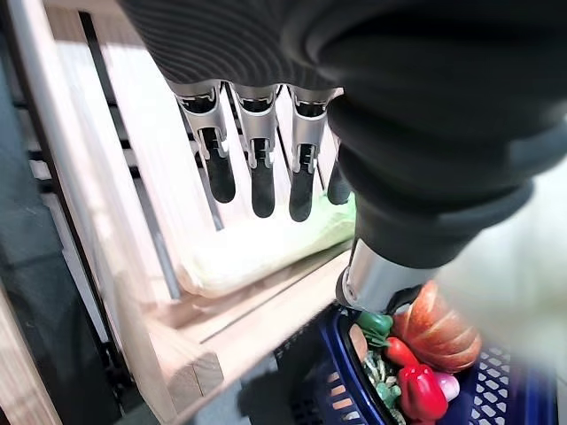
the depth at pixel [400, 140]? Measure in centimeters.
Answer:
6.0
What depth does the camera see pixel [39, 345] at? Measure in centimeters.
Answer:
16.7
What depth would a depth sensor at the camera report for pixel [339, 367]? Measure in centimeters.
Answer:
34.5
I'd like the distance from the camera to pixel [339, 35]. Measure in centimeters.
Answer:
5.2
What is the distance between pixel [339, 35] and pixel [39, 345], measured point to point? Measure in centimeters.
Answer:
22.3
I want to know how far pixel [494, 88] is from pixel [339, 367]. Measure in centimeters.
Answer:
35.7
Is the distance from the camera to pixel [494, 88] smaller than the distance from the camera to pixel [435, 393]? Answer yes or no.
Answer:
Yes
